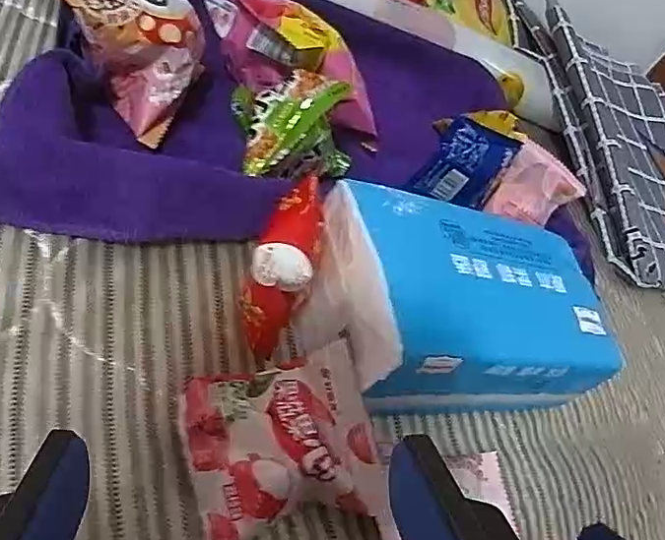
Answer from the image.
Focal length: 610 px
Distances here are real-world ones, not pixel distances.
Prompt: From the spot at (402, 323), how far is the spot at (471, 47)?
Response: It comes to 0.360 m.

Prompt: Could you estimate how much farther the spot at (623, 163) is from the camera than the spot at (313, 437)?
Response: 0.292 m, approximately.

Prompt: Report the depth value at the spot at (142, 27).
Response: Approximately 0.247 m.

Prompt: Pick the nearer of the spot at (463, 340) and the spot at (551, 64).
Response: The spot at (463, 340) is nearer the lens.

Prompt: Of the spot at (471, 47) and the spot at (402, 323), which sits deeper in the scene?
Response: Looks like the spot at (471, 47).

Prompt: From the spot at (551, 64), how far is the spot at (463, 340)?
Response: Looks like 0.441 m.

